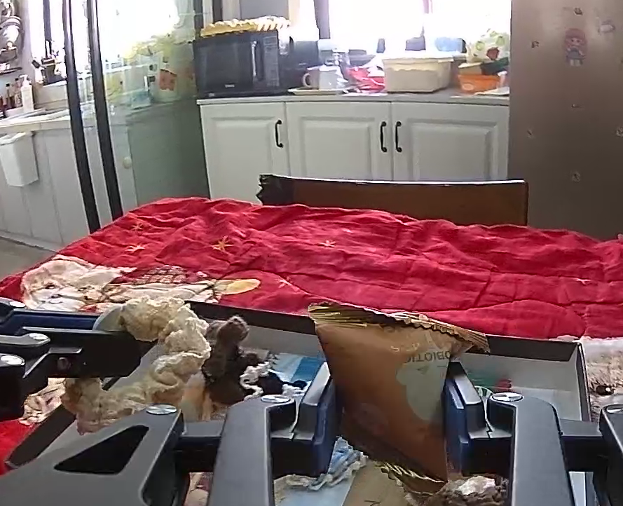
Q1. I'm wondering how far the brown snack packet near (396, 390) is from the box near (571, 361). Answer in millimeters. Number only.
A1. 254

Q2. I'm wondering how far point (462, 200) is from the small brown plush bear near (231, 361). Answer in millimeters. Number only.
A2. 523

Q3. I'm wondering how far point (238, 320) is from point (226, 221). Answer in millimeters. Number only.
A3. 350

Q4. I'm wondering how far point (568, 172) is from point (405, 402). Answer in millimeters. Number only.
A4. 1342

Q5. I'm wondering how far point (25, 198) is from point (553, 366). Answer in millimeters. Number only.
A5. 3213

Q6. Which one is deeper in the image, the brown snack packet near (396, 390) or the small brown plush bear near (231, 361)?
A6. small brown plush bear

